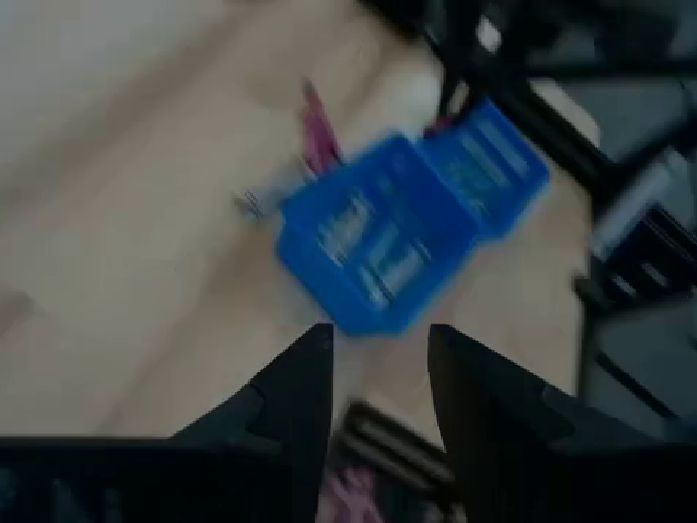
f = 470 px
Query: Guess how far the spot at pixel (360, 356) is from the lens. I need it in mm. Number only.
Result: 351
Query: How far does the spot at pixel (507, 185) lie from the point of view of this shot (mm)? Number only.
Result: 517
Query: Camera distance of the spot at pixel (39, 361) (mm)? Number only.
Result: 249
